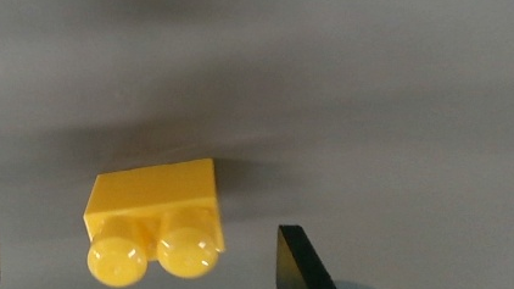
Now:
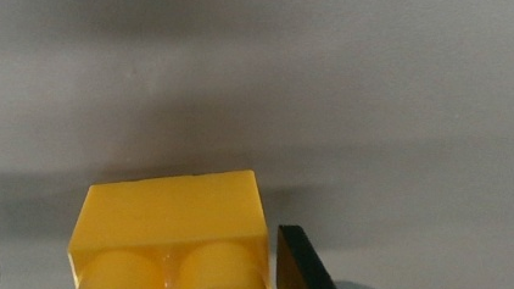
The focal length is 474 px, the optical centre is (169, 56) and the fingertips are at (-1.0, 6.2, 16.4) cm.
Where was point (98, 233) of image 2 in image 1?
[103, 205]
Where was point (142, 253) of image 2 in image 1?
[135, 217]
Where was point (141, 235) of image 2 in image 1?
[134, 205]
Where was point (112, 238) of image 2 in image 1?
[115, 208]
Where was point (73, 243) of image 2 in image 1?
[87, 212]
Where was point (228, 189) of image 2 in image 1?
[193, 173]
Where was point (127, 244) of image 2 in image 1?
[125, 211]
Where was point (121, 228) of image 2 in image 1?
[121, 202]
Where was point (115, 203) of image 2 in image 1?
[115, 185]
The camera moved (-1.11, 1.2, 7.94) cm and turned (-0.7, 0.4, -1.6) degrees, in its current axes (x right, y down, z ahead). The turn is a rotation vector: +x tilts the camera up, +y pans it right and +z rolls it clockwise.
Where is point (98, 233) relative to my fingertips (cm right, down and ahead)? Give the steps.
Match in image 1: (103, 205)
Lens distortion: small
Without the rotation = (103, 205) rotated by (0.7, -0.4, 1.6) degrees = (96, 197)
Shift in y = 197 - 233 = -36 px
Pixels from centre = 197 - 56 = 141 px
Depth = (focal length · move down - pixels from centre · move ahead) / shift = (474 · 1.2 - 141 · 7.94) / (-36) = (568.8 - 1119.54) / (-36) = -550.74 / (-36) = 15.3 cm
Right of the camera = (x - centre x) · depth / focal length = (98 - 169) · 15.3 / 474 = -2.3 cm
Down from the camera = (y - centre y) · depth / focal length = (233 - 56) · 15.3 / 474 = 5.7 cm
From the fingertips = (right, down, depth) - fingertips = (-2.3, 5.7, 15.3) - (-1.0, 6.2, 16.4) = (-1.3, -0.5, -1.1) cm
Would the fingertips close on that exact spot? yes
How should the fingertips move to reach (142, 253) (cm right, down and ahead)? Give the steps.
Match in image 1: (135, 217)
Lens distortion: small
Without the rotation = (135, 217) rotated by (0.7, -0.4, 1.6) degrees = (127, 210)
Shift in y = 210 - 253 = -43 px
Pixels from centre = 210 - 56 = 154 px
Depth = (focal length · move down - pixels from centre · move ahead) / shift = (474 · 1.2 - 154 · 7.94) / (-43) = (568.8 - 1222.76) / (-43) = -653.96 / (-43) = 15.2 cm
Right of the camera = (x - centre x) · depth / focal length = (142 - 169) · 15.2 / 474 = -0.9 cm
Down from the camera = (y - centre y) · depth / focal length = (253 - 56) · 15.2 / 474 = 6.3 cm
From the fingertips = (right, down, depth) - fingertips = (-0.9, 6.3, 15.2) - (-1.0, 6.2, 16.4) = (0.1, 0.1, -1.2) cm
Would the fingertips close on that exact spot? yes
